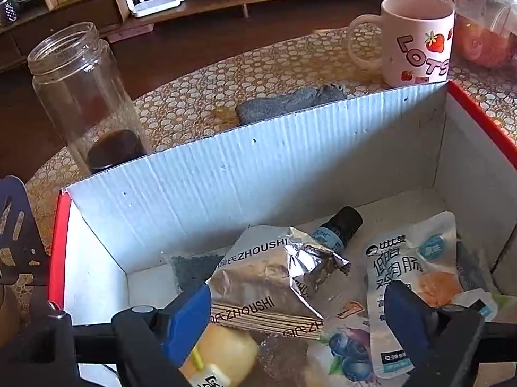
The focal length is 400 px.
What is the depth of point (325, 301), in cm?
22.7
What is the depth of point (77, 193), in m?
0.228
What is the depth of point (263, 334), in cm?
21.6
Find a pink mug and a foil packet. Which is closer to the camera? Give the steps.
Pink mug: at (415, 23), depth: about 35.4 cm
Foil packet: at (265, 284), depth: about 21.5 cm
Comparison: 21.5 < 35.4
Answer: foil packet
